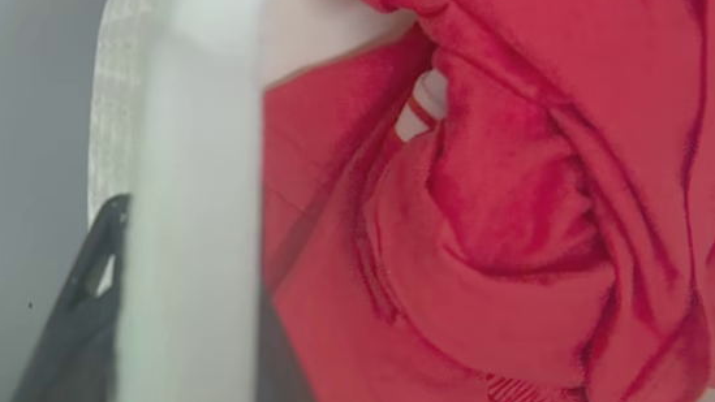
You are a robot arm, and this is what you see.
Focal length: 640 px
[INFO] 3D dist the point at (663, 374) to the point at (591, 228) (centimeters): 6.4
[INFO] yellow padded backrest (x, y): Yellow padded backrest not visible
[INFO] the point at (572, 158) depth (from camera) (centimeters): 23.7
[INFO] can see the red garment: Yes
